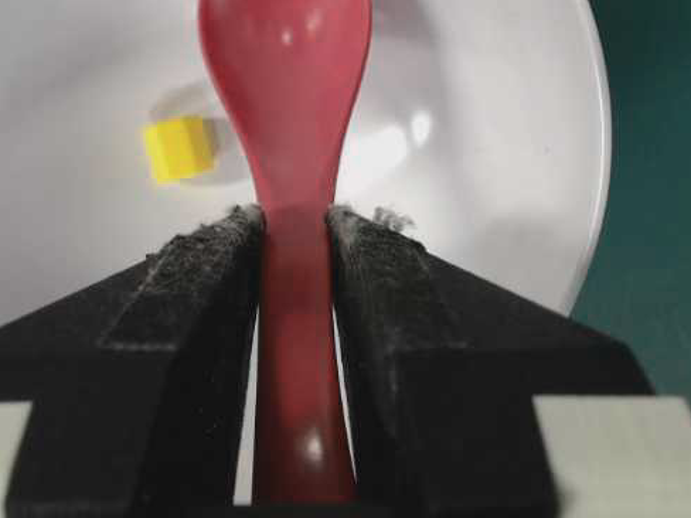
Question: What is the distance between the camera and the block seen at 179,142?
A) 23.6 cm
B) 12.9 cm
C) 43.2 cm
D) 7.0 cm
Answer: A

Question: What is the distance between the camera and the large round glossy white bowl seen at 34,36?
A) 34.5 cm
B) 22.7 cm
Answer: B

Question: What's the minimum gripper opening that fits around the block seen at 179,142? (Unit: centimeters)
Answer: 1.7 cm

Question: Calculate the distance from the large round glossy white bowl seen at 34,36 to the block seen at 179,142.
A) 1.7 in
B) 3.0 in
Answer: A

